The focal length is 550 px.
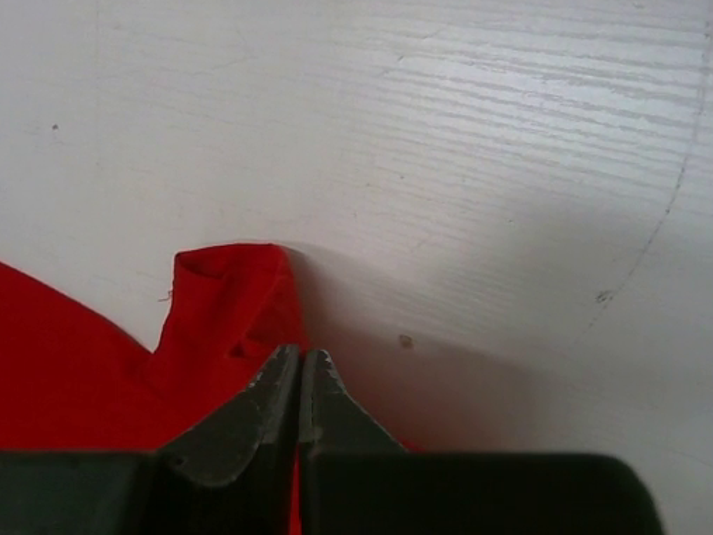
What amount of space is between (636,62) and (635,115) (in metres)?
0.016

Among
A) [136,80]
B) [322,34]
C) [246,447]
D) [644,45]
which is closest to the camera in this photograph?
[246,447]

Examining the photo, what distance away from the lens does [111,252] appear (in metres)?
0.273

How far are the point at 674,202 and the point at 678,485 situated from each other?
0.098m

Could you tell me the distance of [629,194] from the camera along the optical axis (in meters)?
0.188

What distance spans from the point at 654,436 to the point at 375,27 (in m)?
0.179

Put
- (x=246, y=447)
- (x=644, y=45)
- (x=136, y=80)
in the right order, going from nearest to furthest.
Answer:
(x=246, y=447) → (x=644, y=45) → (x=136, y=80)

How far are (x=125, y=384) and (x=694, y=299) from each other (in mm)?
254

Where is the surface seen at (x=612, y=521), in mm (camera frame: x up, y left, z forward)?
(-15, -15, 32)

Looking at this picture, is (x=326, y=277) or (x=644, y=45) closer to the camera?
(x=644, y=45)

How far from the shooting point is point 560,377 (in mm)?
203

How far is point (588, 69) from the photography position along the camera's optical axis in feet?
0.617

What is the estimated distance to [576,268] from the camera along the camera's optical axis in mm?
197

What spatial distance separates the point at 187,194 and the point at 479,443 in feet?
0.548

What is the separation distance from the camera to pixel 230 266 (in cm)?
23.6

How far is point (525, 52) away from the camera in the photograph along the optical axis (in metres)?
0.194

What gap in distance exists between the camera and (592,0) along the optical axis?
0.185 metres

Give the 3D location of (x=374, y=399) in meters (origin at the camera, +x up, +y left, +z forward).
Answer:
(-0.056, -0.007, 0.231)

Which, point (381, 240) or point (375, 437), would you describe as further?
point (381, 240)

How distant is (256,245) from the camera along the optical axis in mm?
239

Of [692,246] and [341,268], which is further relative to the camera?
[341,268]

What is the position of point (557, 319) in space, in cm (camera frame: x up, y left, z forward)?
(-1.9, -7.2, 20.1)

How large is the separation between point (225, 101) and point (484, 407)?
6.58 inches
